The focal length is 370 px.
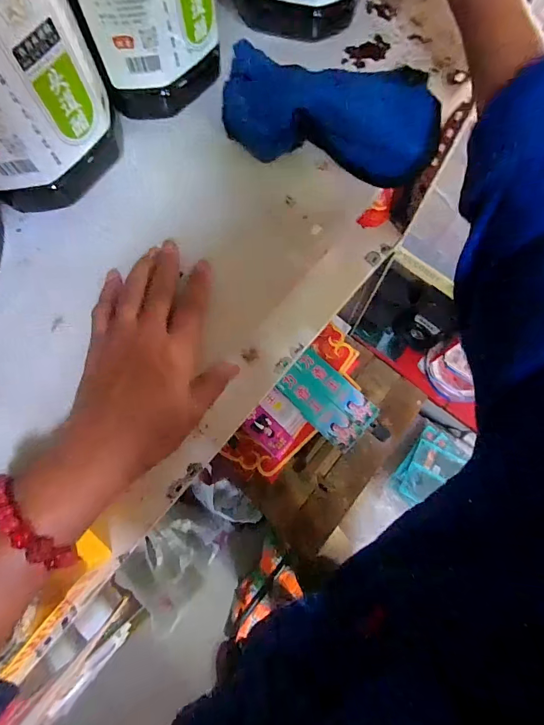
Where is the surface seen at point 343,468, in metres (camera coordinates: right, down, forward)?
(0.196, 0.289, 1.015)

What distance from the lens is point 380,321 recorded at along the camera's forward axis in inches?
49.73

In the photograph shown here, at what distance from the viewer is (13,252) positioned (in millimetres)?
312

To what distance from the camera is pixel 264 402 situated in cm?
95.6

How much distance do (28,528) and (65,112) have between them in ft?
0.894

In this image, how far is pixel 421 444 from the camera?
3.675 feet

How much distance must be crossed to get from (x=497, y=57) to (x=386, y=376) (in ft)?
2.843

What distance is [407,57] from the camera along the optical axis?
1.195 ft

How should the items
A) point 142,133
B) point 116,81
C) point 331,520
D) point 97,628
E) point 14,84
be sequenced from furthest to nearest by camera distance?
point 97,628
point 331,520
point 142,133
point 116,81
point 14,84

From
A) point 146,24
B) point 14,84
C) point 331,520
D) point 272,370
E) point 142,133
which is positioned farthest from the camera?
point 331,520

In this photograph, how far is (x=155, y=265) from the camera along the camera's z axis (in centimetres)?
28.3

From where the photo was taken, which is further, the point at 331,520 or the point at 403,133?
the point at 331,520

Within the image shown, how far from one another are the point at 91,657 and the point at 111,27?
163.5 centimetres

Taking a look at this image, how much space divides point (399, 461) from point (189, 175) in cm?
100.7

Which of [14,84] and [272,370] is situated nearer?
[14,84]

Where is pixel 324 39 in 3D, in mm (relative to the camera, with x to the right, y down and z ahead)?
(52, -322, 369)

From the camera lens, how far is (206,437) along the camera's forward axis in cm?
57.8

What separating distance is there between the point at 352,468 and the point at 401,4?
0.920 m

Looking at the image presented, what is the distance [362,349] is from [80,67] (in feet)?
3.097

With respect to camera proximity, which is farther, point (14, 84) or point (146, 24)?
point (146, 24)

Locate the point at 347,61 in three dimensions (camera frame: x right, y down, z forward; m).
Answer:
(0.074, -0.296, 0.365)

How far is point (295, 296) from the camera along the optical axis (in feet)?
1.972

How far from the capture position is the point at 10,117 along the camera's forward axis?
0.773 feet
